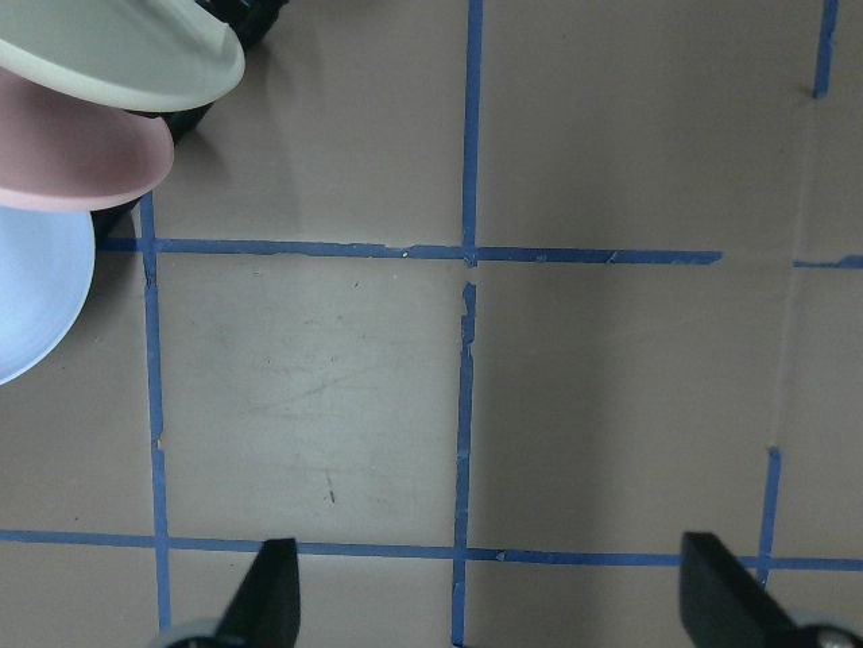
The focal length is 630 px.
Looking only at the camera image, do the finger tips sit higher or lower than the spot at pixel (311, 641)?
Higher.

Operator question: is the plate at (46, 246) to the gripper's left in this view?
Yes.

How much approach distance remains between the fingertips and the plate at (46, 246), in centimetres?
29.9 centimetres.

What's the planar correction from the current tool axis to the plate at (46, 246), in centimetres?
29.5 centimetres left, then 8.2 centimetres up.

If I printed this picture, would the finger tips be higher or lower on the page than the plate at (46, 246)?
Lower.

